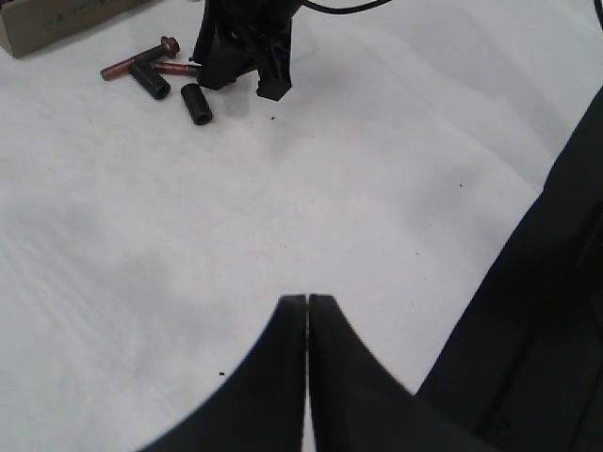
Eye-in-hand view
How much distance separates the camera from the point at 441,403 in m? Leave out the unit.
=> 0.368
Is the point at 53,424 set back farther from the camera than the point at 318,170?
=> no
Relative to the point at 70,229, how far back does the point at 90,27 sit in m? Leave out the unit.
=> 0.092
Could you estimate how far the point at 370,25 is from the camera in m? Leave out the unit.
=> 0.566
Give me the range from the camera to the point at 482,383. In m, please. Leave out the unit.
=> 0.386
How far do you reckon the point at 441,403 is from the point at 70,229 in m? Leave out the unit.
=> 0.313
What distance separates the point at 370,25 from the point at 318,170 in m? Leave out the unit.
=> 0.233
